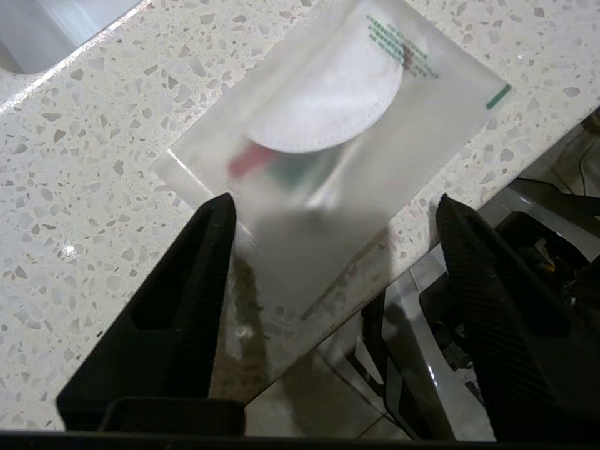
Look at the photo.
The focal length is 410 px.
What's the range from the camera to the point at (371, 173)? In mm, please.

Roughly 135 mm

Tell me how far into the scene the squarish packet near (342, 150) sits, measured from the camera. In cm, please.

Roughly 13.5 cm

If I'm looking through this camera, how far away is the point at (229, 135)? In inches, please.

Roughly 5.3 in

